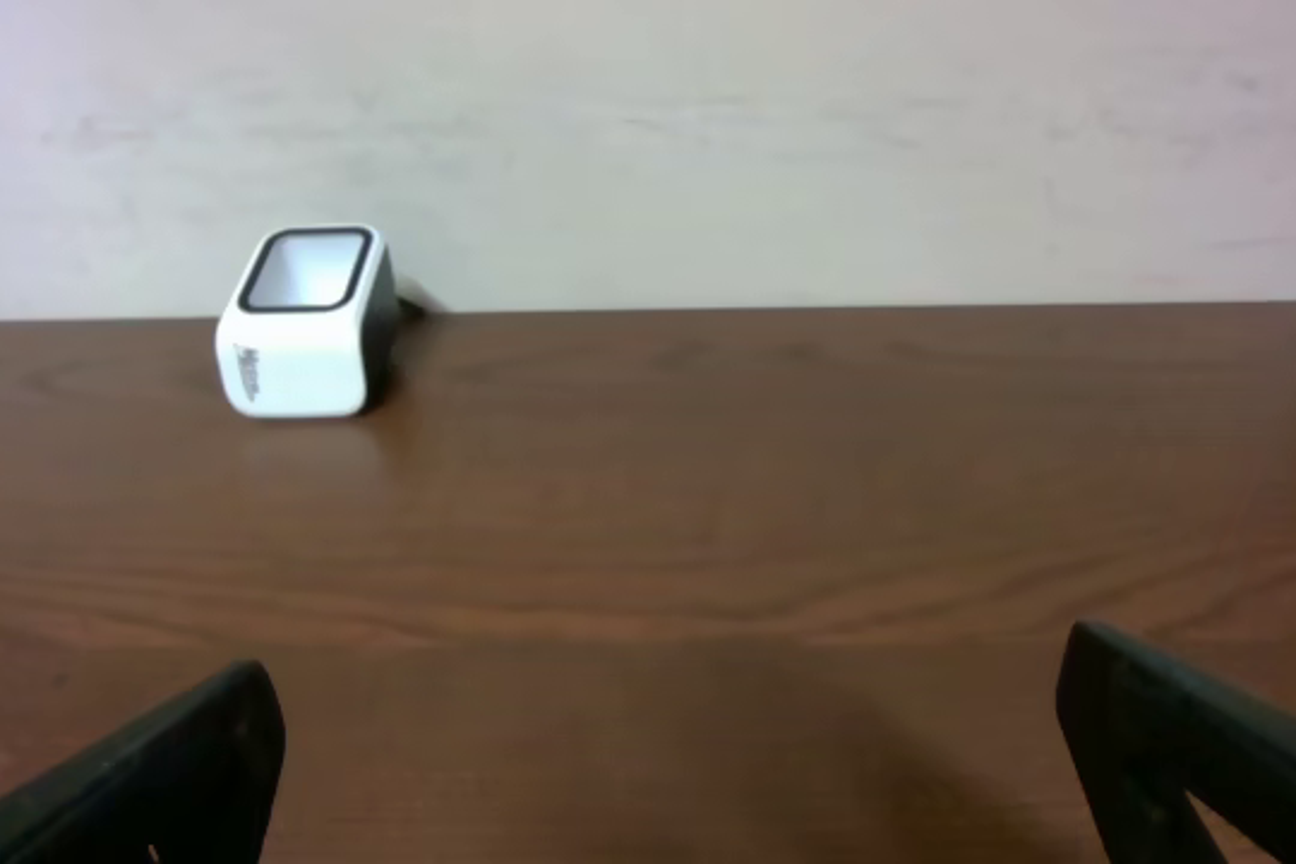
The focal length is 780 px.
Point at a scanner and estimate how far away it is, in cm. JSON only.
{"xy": [308, 322], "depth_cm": 45.1}
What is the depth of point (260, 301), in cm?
46.9
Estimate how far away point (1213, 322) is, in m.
0.575
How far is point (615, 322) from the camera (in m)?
0.589
